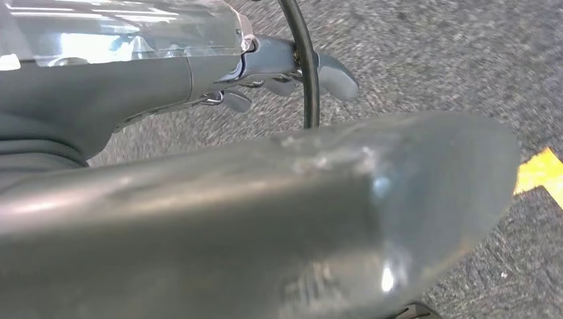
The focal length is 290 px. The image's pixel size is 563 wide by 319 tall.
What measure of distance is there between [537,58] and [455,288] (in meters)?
0.489

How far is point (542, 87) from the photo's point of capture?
55.2cm

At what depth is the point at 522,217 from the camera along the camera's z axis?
0.553 meters

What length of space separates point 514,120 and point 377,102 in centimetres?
27.0

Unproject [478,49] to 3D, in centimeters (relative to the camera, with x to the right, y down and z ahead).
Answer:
(41.2, -23.7, 59.6)

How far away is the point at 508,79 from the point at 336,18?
40.3cm

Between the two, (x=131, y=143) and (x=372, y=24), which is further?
(x=131, y=143)

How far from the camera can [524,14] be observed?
570mm

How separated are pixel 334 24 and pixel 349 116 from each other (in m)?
0.239

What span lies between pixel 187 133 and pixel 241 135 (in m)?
0.191

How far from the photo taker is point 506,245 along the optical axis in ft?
1.841

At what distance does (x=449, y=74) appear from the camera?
24.16 inches

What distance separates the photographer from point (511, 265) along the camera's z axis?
557 millimetres

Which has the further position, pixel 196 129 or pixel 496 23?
pixel 196 129

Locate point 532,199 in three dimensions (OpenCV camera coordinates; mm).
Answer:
(484, 72, 549)

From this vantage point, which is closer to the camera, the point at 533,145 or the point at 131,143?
the point at 533,145

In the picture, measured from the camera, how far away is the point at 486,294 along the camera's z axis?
56.9cm

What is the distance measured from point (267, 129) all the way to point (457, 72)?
1.511 feet

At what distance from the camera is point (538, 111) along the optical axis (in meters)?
0.552

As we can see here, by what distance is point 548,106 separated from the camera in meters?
0.547

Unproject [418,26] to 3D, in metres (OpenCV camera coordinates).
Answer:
(0.307, -0.307, 0.642)
